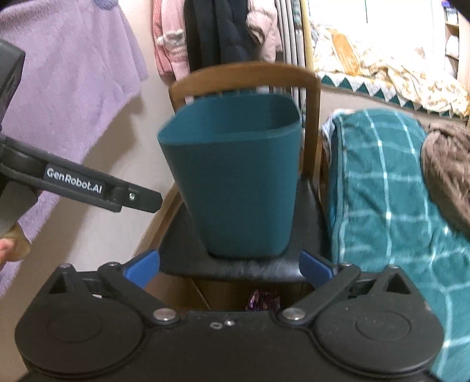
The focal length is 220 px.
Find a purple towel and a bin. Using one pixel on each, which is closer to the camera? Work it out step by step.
Purple towel: pixel (85, 66), depth ~ 47.1 cm
Bin: pixel (232, 150), depth ~ 27.2 cm
Compare the depths: 27.2 < 47.1
Closer to the camera: bin
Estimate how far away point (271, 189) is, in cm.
31.6
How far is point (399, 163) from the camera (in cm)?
39.5
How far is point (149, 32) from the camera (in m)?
0.869
